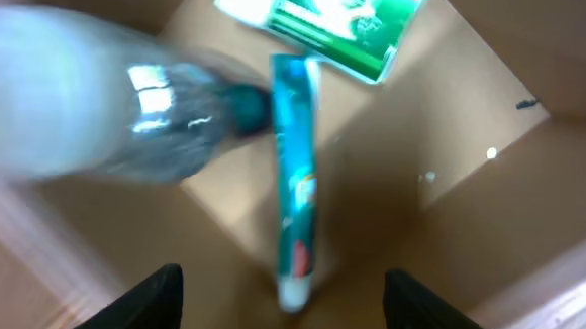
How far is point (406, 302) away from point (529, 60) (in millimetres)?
130

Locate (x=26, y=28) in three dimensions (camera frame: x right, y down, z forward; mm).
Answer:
(-60, -31, 72)

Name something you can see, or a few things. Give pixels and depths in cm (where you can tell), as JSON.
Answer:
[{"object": "teal toothpaste tube", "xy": [295, 173], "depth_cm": 17.0}, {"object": "blurred clear bottle", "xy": [84, 102]}, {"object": "brown floor", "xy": [416, 234], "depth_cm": 18.1}]

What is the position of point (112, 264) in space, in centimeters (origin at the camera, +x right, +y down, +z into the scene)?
(-7.4, 4.1, 13.1)

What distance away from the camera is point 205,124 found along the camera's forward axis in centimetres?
10.2

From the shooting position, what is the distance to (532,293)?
9.5cm

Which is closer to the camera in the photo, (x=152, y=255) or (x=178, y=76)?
(x=178, y=76)

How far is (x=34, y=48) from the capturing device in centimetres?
7.1

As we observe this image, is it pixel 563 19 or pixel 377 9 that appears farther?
pixel 377 9

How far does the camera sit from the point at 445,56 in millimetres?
172

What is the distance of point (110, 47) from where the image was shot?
85 mm

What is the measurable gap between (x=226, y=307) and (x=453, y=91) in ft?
0.537

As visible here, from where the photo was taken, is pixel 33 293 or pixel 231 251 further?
pixel 33 293

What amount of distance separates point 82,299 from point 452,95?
19.2 centimetres

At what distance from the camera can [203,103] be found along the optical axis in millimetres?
101

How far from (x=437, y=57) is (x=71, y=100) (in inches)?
6.53

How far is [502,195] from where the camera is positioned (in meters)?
0.147

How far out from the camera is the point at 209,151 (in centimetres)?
10.7
